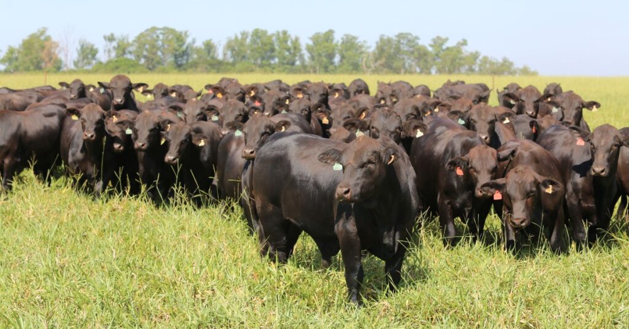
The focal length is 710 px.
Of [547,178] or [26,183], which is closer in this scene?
[547,178]

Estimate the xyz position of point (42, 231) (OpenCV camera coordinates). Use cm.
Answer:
(-273, 67, 710)

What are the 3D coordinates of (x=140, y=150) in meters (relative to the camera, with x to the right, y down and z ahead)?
(-2.26, -0.18, 9.20)

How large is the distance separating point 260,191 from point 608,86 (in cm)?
4148

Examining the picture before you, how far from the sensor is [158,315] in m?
5.17

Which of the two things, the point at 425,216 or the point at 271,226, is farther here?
the point at 425,216

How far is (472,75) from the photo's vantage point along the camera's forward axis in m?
64.6

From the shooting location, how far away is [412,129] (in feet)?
28.6

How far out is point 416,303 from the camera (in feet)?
17.6

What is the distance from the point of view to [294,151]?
6020mm

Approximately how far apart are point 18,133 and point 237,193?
12.7 feet

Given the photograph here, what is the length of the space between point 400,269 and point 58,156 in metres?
7.13

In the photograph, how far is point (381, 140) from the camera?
5.51 meters

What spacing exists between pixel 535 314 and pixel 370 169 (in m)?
1.58

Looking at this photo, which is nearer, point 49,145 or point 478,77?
point 49,145

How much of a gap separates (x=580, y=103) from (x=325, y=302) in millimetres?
7827

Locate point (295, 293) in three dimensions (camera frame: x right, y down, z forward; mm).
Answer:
(-150, 1028, 5668)

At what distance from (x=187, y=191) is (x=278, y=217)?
3.58 m

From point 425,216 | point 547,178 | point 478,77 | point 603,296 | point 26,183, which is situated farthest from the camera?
point 478,77

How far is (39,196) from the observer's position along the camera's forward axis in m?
9.08

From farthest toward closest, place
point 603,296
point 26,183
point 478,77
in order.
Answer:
point 478,77 → point 26,183 → point 603,296

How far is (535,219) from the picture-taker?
6.77 metres

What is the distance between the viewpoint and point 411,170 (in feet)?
18.4
